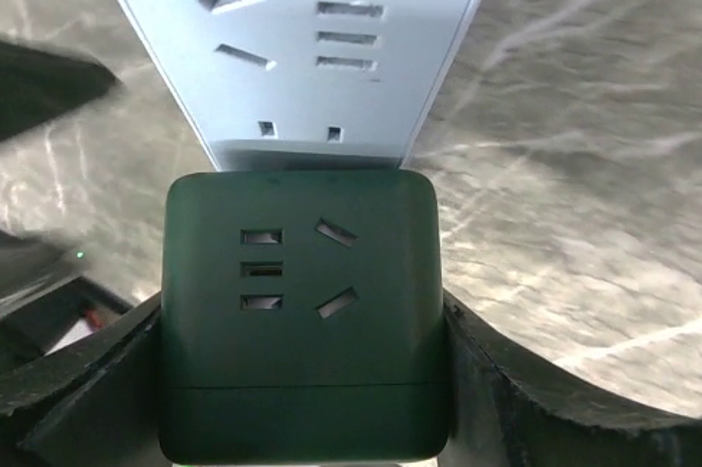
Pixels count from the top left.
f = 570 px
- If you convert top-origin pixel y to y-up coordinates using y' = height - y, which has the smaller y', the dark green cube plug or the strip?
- The dark green cube plug
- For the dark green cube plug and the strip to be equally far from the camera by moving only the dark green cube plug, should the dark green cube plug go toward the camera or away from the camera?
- Toward the camera
